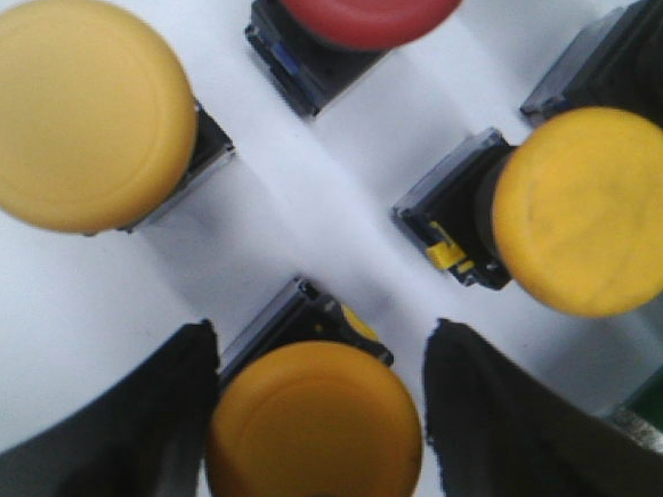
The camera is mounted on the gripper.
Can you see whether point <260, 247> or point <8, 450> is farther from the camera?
Point <260, 247>.
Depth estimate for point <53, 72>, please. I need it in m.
0.087 m.
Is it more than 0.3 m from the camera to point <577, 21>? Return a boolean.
False
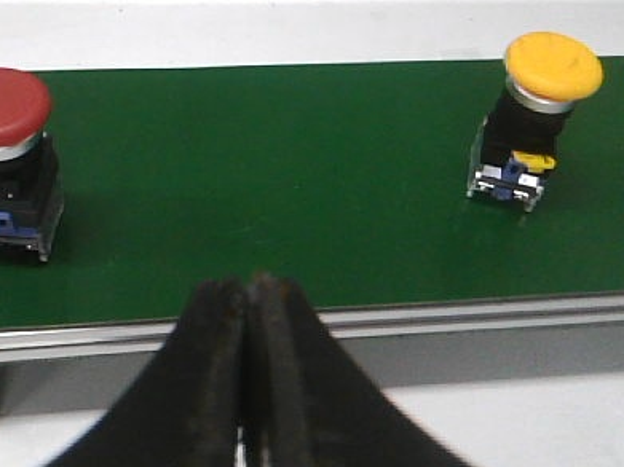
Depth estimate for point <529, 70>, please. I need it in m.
0.313 m.
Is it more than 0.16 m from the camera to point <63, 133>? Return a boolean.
True
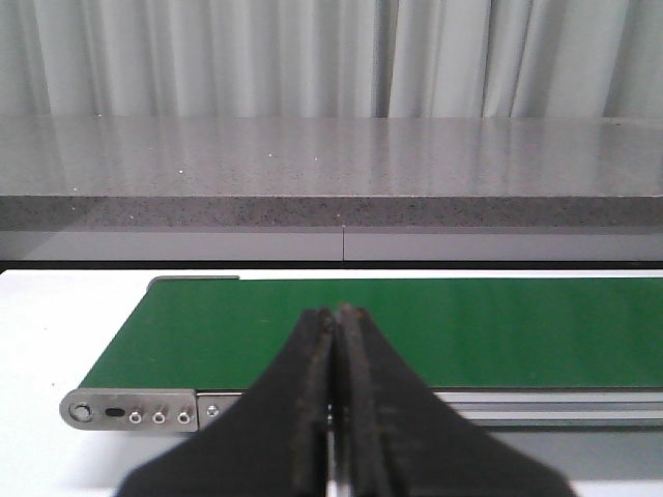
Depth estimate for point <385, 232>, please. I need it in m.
0.611 m.
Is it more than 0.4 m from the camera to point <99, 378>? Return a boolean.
False
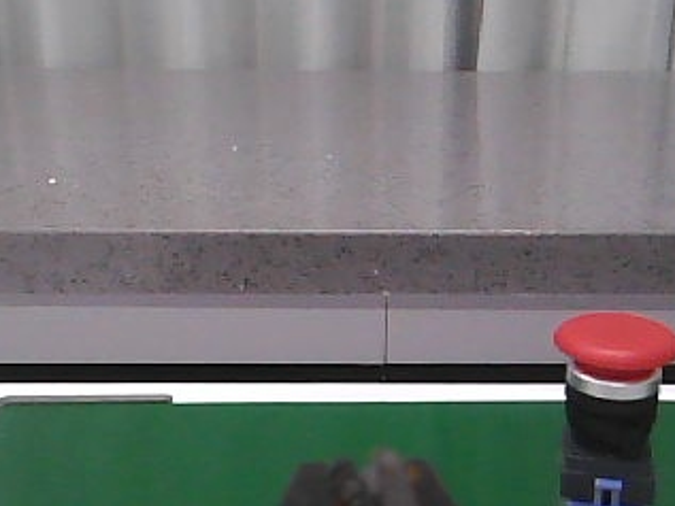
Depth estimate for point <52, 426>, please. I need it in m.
0.430 m.
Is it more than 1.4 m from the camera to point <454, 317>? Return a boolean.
False
